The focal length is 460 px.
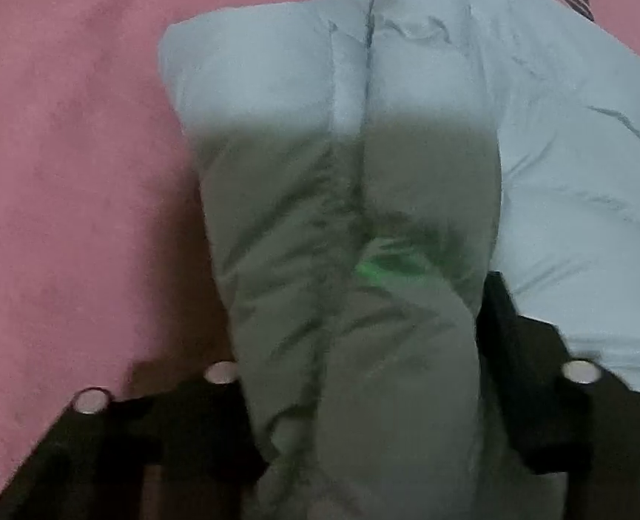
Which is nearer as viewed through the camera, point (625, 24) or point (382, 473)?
point (382, 473)

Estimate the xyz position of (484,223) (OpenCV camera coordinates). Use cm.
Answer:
(3.8, -0.8, 10.0)

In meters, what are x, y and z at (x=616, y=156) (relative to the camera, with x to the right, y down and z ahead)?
(0.123, -0.040, 0.155)

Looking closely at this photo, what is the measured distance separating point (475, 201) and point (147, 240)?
0.083 m

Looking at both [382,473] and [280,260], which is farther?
[280,260]

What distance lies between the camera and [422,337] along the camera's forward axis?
83 millimetres

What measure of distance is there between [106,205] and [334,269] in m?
0.063

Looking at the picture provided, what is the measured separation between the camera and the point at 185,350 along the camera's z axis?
11.0cm

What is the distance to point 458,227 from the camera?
3.85 inches

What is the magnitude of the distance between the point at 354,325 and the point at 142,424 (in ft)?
0.152

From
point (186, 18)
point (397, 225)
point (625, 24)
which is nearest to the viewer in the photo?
point (397, 225)

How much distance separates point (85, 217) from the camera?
10.7 cm

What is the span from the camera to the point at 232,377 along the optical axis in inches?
3.62

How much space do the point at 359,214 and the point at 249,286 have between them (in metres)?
0.030

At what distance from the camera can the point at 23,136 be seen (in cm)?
10.4

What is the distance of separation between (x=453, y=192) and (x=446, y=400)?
4.7 centimetres

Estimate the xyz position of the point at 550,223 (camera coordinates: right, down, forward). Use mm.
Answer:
(74, -10, 133)

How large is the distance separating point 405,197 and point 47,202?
0.301 feet

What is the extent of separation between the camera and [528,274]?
0.125 m

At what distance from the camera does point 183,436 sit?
0.241 ft

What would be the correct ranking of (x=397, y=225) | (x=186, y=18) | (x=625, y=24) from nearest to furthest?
(x=397, y=225)
(x=186, y=18)
(x=625, y=24)

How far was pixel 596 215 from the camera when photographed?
14.1 centimetres
